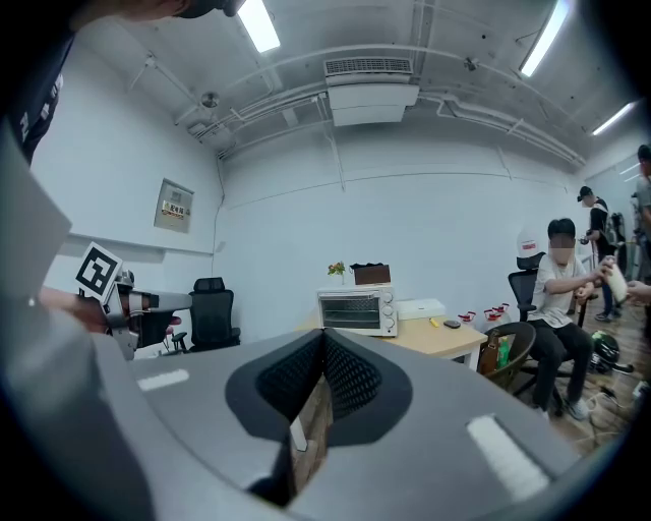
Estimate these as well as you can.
1. Locate the toaster oven and estimate the distance from the camera (meters). If something is missing from the image, reply "absent".
(357, 309), 0.77 meters
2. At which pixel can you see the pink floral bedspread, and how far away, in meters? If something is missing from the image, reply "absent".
absent
